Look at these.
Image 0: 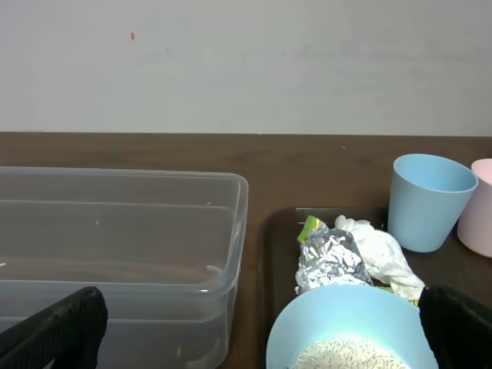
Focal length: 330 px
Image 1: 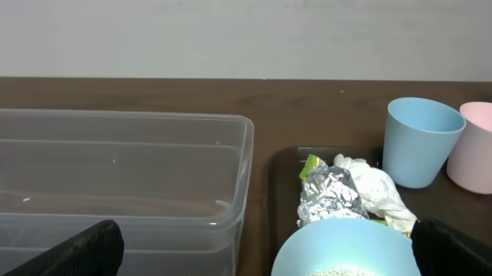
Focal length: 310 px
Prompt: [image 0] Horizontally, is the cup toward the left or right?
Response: Right

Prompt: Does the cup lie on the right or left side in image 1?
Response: Right

